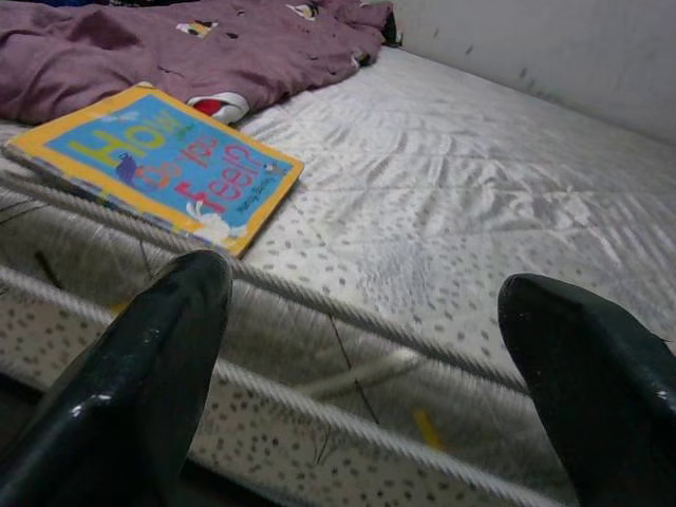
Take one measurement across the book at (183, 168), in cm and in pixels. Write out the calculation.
Actual span ≈ 18.6 cm
Endpoints: (68, 115), (273, 210)
Span in the image = √((273 − 68)² + (210 − 115)²) = 226 px
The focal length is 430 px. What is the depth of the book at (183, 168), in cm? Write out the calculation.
Distance = focal length × actual span ÷ span in the image = 430 × 18.6 ÷ 226 = 35.4 cm
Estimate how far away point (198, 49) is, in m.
0.66
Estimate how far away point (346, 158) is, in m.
0.53
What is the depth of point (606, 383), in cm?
6.4
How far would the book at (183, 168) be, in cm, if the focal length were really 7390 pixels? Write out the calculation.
Distance = focal length × actual span ÷ span in the image = 7390 × 18.6 ÷ 226 = 608.2 cm
